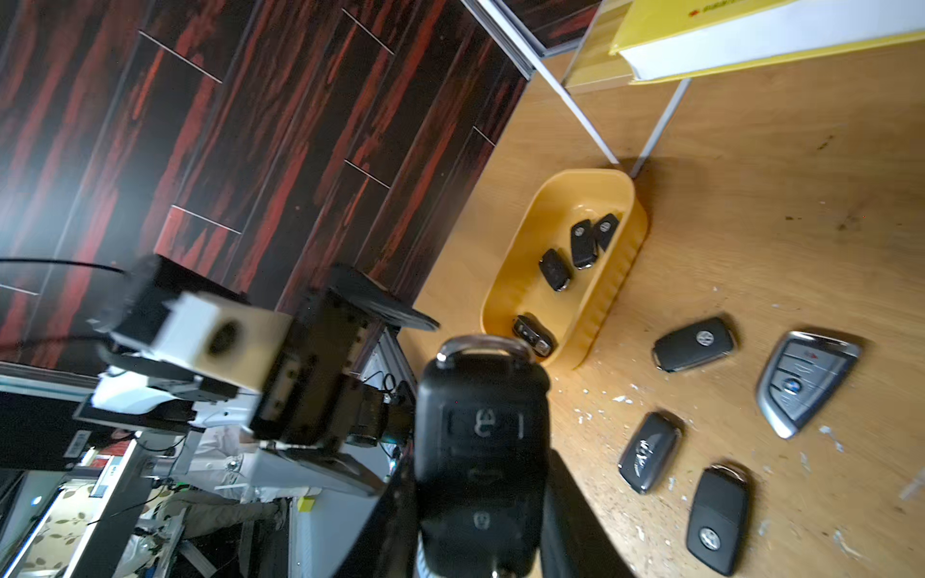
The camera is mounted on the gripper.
Q1. how about the black car key at 718,522, up or down from the gripper axis in the gripper cam?
A1. down

Q2. Gripper needs to go left or right to reach the black car key at 718,522?
A2. right

Q3. How far in front of the tool tip does the black car key at 718,522 sit along the tool axis, ignoring sideways offset?
A3. 8.4 centimeters

